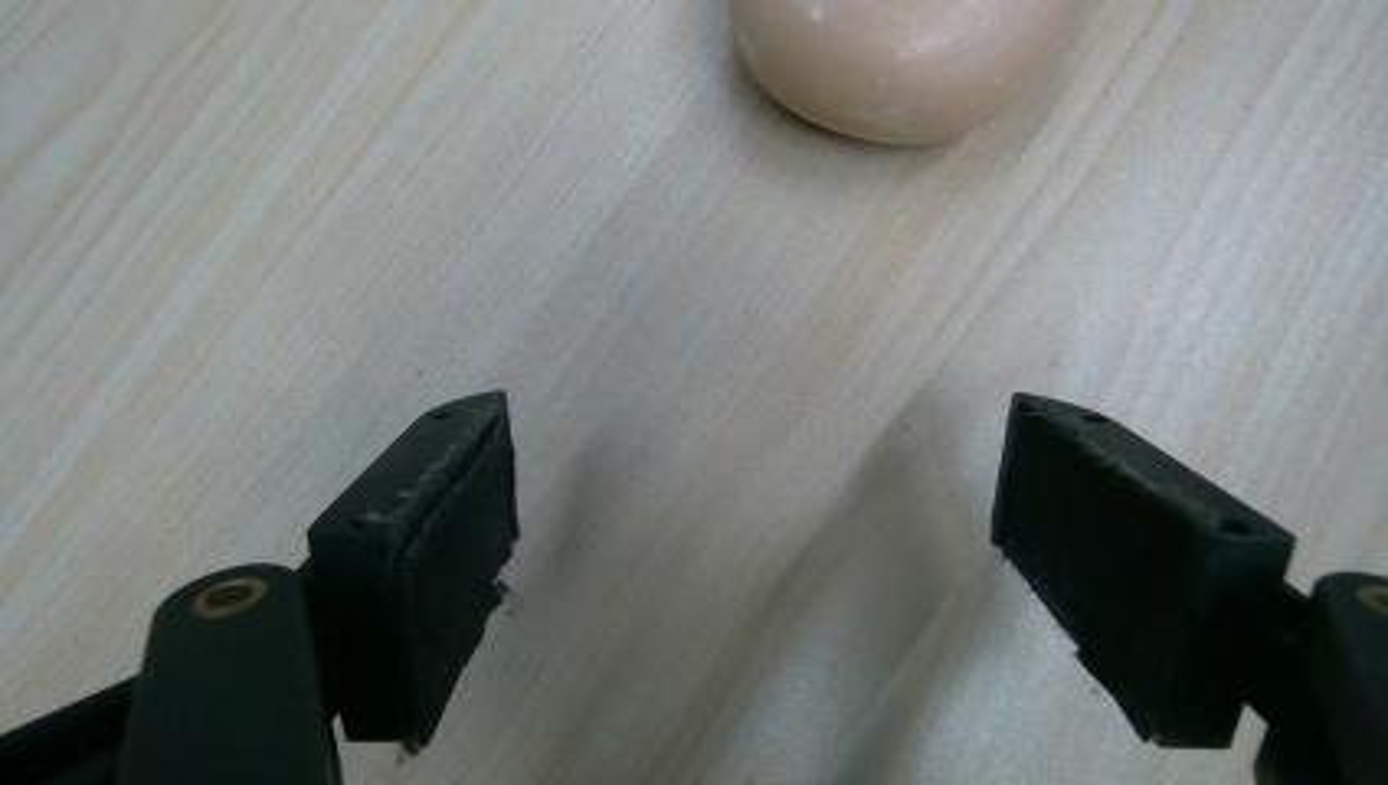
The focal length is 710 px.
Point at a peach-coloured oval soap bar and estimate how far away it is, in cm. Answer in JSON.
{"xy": [898, 73], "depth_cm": 10.5}
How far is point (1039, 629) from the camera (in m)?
0.115
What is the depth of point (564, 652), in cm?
11.8
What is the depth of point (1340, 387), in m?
0.118
